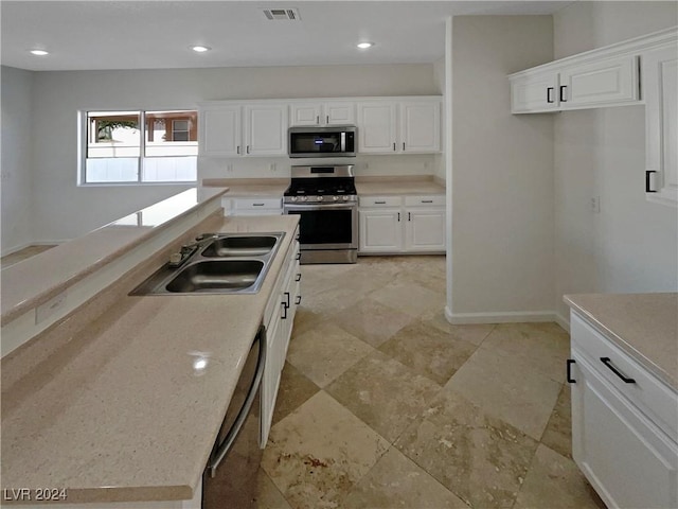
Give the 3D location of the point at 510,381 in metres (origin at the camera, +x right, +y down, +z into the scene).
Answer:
(1.04, 0.77, 2.42)

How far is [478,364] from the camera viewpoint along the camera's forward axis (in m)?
2.63

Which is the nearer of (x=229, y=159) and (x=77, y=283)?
(x=77, y=283)

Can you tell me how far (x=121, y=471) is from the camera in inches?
27.2

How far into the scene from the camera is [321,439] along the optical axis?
194 centimetres

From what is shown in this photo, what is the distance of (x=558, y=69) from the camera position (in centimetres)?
252

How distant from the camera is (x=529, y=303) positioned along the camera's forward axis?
3307mm

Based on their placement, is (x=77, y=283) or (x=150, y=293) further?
(x=150, y=293)

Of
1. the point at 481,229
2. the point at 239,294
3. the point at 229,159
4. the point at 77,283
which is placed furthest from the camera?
the point at 229,159

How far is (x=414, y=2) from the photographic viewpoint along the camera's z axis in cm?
306

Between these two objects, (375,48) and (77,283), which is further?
(375,48)

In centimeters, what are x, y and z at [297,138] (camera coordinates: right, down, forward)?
(-57, -157, 539)

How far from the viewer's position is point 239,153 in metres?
5.57

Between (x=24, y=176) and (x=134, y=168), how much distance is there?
60.0 inches

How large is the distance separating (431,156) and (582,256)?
133 inches

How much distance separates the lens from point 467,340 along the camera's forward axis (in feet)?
9.80

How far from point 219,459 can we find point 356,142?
5045 millimetres

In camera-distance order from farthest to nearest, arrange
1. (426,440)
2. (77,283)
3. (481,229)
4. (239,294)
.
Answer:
(481,229)
(426,440)
(239,294)
(77,283)

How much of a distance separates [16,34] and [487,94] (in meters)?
4.51

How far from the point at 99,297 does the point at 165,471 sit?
867mm

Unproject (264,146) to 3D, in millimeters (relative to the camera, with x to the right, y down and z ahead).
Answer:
(-1041, -1499, 5547)

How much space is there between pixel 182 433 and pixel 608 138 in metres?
2.91

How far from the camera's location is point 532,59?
307cm
